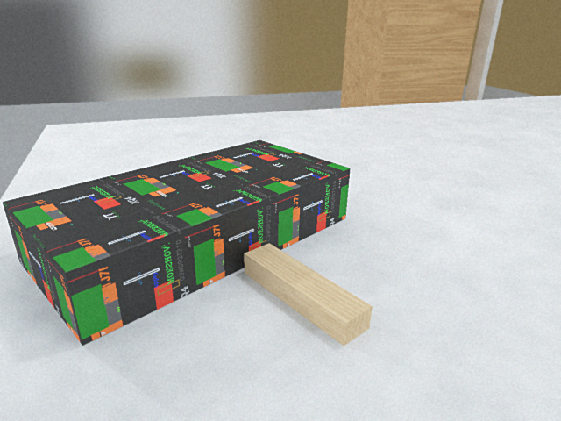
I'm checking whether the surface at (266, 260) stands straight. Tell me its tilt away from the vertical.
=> 90°
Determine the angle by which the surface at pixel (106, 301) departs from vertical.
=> 0°
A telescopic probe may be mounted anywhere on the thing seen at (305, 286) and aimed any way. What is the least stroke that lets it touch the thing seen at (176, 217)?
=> 0.5 centimetres
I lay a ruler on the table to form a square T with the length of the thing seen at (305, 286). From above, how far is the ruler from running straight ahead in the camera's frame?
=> 49°
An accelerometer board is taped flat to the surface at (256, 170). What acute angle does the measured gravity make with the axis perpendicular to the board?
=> 0°
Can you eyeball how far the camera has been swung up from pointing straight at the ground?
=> 65°
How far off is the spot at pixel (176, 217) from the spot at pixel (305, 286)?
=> 9.8 centimetres
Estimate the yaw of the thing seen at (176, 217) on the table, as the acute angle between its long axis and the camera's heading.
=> 45°
